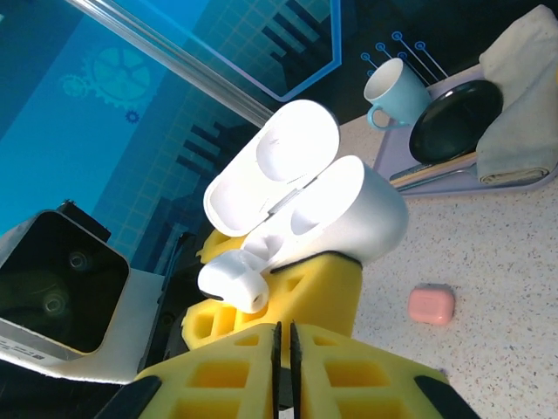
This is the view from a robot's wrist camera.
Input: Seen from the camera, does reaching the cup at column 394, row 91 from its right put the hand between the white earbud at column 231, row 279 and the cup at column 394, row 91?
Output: no
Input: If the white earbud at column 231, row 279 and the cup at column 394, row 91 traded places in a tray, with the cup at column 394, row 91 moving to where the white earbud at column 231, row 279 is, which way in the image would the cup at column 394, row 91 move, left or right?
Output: left
